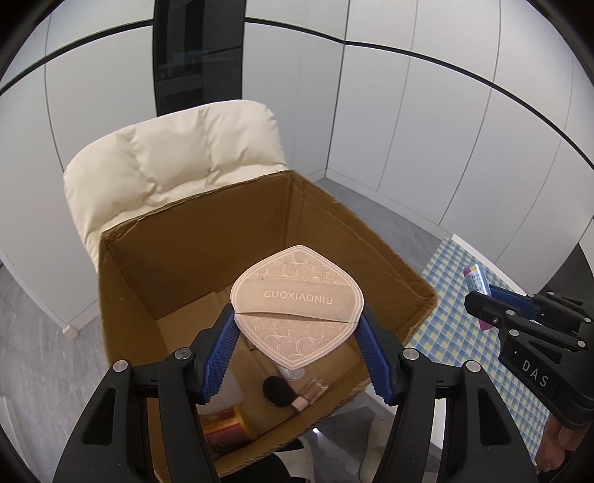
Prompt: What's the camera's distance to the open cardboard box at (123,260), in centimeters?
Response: 23.8cm

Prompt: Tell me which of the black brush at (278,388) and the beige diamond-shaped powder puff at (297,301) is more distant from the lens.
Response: The black brush

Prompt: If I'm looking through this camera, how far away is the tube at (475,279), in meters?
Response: 0.141m

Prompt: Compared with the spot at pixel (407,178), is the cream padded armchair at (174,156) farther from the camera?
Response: No

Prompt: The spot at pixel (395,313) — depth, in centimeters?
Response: 26.5cm

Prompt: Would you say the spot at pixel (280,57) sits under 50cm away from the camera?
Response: No

